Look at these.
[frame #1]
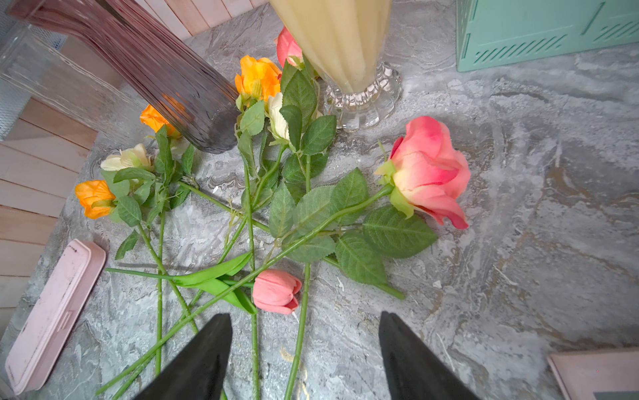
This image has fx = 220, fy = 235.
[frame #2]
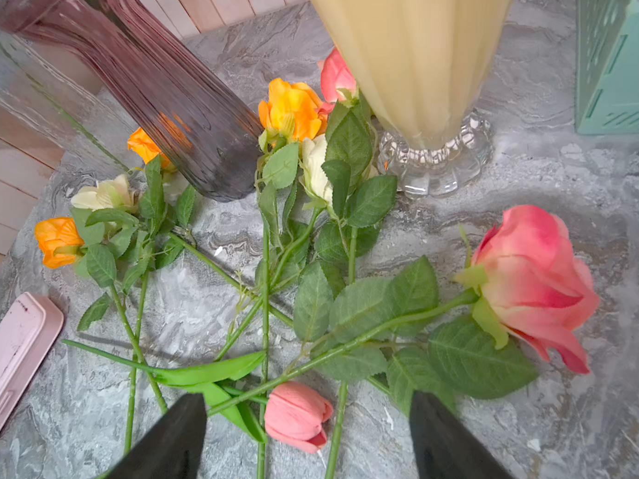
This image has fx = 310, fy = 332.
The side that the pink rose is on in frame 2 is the right.
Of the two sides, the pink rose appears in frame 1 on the right.
